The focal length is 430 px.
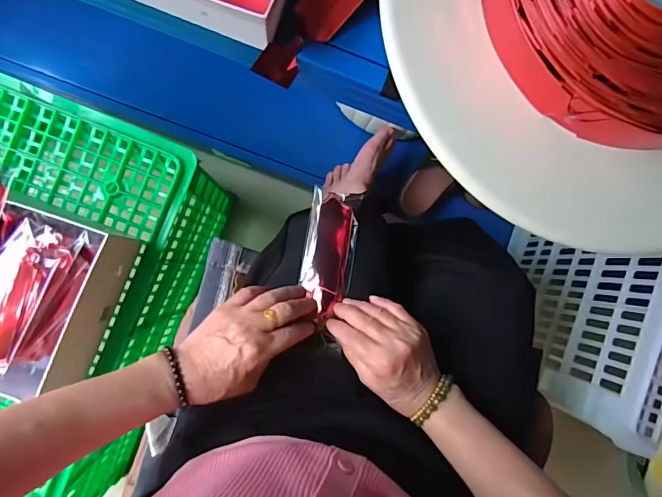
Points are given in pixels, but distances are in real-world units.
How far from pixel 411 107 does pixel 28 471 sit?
38.3 cm

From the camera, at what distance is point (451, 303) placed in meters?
0.482

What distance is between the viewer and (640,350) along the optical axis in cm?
50.9

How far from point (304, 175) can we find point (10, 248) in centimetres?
56.7

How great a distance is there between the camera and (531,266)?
82.0cm

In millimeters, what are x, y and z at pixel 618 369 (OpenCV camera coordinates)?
(362, 152, 543)

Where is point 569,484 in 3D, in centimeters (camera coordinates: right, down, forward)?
(58.0, 57.3, 104.9)

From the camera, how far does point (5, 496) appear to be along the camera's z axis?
0.940ft

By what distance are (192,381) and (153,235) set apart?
0.269 m

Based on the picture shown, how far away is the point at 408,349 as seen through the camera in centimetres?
38.7

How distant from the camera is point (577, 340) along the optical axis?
0.626m

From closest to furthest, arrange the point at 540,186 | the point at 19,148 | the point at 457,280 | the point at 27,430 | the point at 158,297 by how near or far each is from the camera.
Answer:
the point at 27,430 → the point at 540,186 → the point at 457,280 → the point at 19,148 → the point at 158,297

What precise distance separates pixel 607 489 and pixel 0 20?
63.66 inches

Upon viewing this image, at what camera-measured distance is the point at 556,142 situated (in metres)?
0.341

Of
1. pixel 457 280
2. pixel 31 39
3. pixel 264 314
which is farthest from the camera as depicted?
pixel 31 39

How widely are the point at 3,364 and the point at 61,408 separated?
9.01 inches

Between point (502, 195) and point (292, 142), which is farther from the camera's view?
point (292, 142)

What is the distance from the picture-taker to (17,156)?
1.843ft

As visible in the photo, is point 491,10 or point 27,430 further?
point 491,10

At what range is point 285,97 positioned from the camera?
856 mm

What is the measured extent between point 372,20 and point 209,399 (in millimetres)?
351

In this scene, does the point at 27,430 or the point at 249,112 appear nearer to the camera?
the point at 27,430

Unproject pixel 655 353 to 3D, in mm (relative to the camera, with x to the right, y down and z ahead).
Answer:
(376, 121, 501)
